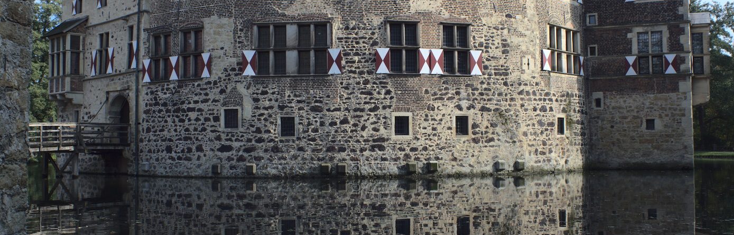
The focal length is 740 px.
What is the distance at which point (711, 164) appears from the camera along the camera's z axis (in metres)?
31.8

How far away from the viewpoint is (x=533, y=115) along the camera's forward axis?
22359 mm

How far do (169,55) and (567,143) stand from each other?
1271 centimetres

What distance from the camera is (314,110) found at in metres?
20.5

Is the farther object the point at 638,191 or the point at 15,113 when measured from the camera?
the point at 638,191

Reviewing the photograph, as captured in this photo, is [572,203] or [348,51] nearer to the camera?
[572,203]

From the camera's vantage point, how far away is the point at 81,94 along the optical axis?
26.7 meters

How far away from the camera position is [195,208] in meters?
13.0

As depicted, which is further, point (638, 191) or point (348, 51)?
point (348, 51)

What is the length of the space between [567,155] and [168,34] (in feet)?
42.8

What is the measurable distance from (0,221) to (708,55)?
25101 millimetres

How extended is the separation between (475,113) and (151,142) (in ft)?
32.1

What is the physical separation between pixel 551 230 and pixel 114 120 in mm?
19072

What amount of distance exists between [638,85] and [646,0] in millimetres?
2869

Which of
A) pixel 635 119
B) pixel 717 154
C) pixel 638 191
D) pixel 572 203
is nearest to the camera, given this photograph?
pixel 572 203

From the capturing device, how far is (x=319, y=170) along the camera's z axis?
20.3 metres

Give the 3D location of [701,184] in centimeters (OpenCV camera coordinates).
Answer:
(835, 167, 1848)

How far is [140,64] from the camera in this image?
2334 centimetres

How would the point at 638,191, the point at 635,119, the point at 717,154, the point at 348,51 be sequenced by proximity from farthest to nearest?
1. the point at 717,154
2. the point at 635,119
3. the point at 348,51
4. the point at 638,191

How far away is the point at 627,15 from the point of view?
24969mm

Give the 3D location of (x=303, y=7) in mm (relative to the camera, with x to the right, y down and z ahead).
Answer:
(-1793, -3073, 20655)

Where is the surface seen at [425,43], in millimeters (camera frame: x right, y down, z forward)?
(1657, -2083, 20850)

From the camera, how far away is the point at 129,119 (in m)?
24.6
